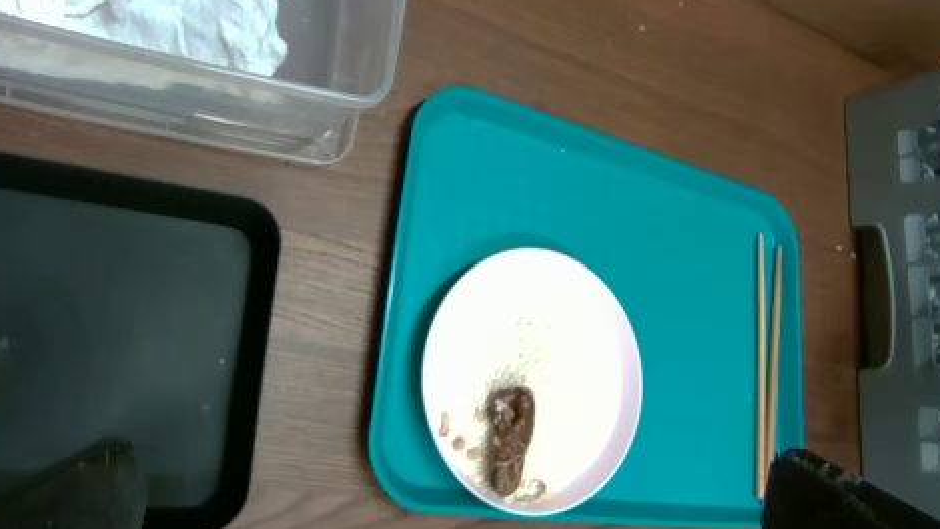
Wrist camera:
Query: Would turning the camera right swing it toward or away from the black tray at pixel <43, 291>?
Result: Away from.
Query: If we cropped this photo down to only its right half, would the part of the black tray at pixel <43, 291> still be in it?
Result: No.
